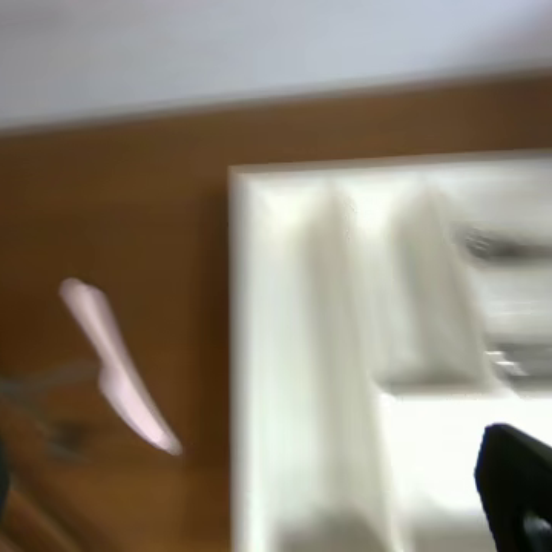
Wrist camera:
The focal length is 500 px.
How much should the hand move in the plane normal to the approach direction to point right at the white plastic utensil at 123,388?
left 98 mm, then down 182 mm

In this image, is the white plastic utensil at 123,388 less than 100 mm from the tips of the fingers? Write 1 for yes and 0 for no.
0

